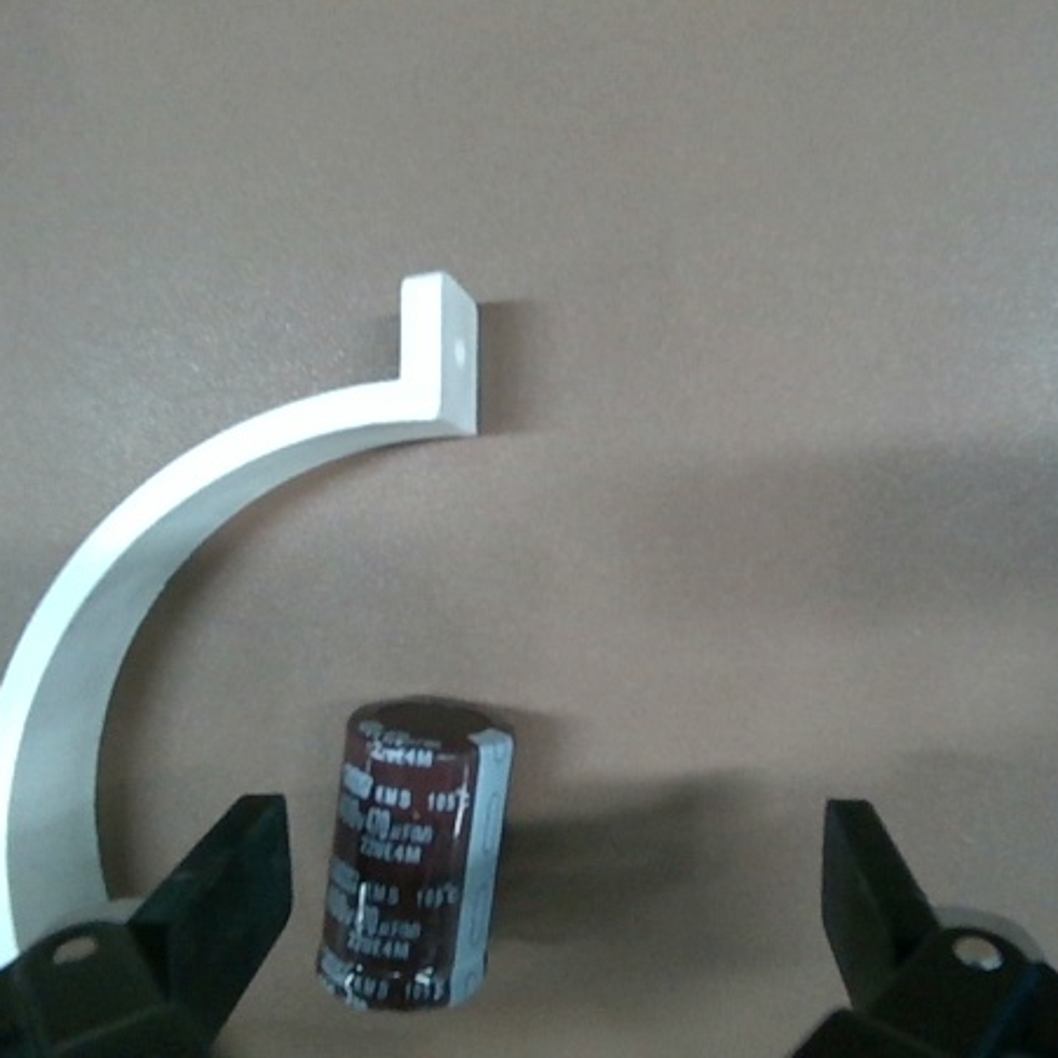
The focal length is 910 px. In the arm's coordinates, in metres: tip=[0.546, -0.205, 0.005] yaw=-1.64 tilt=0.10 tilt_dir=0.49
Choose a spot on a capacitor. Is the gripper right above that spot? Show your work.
Capacitor: at (414, 855)
Where the gripper would land: (563, 823)
Gap right in the image ≈ -0.021 m
Gap up in the image ≈ 0.006 m (measured parallel to the ground, though from here the point appears below the landing spot)
Image right, in the arm's axes = (cos(yaw), sin(yaw)) = (cos(-1.64), sin(-1.64)) = (-0.069, -0.998)
Image up, in the arm's axes = (-sin(yaw), cos(yaw)) = (0.998, -0.069)
Move = gap right · image right + gap up · image up = -0.021 · (-0.069, -0.998) + 0.006 · (0.998, -0.069) = (0.007, 0.021) m
Target = tip + move = (0.546, -0.205) + (0.007, 0.021) = (0.553, -0.184) m
Distance to move = √(0.007² + 0.021²) = 0.022 m
Lined up (within 0.02 m)? 0.022 ≥ 0.02, so no
